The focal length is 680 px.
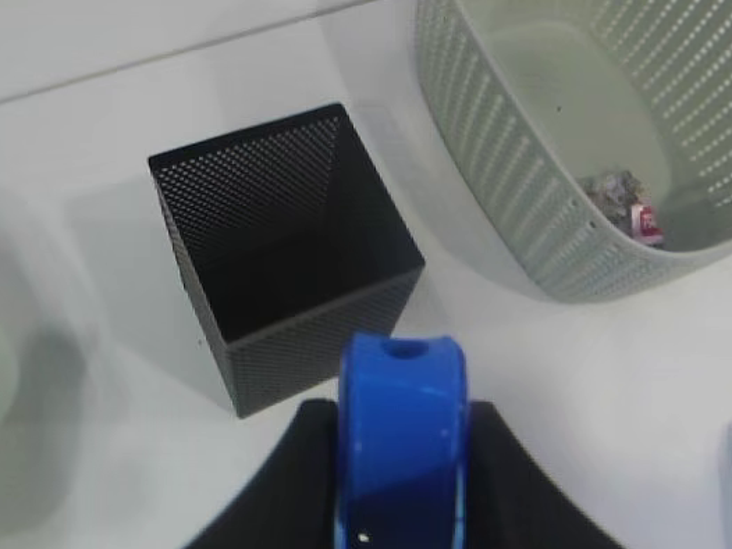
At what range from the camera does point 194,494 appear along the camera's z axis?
0.959ft

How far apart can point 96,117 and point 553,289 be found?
249 millimetres

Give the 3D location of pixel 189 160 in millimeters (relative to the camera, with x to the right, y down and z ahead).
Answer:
(-61, -39, 239)

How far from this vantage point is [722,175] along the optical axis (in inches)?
15.14

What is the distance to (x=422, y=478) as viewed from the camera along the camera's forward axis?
0.097 meters

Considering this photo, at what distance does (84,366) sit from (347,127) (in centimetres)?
16.0

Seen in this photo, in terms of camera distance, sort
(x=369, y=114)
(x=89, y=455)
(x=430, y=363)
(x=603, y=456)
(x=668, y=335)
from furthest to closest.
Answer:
(x=369, y=114)
(x=668, y=335)
(x=603, y=456)
(x=89, y=455)
(x=430, y=363)

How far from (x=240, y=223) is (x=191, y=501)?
119mm

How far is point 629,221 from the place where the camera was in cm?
34.9

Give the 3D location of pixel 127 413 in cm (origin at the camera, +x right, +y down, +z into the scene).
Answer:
(-10.3, 6.0, 30.2)

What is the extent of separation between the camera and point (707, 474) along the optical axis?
328 mm

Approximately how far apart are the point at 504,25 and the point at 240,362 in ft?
0.976

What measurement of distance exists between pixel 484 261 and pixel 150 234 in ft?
0.554

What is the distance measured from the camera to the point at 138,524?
0.285 m

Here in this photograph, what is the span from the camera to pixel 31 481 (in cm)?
28.6

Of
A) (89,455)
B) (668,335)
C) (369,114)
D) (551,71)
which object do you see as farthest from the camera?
(551,71)

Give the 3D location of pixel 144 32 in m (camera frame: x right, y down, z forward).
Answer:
(-0.122, -0.134, 0.384)

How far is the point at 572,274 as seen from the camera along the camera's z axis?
0.312 metres

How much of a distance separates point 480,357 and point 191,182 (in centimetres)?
16.5

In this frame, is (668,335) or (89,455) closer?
(89,455)

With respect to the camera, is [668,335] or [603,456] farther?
[668,335]

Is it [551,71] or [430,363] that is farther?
[551,71]

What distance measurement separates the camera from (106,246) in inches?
13.02
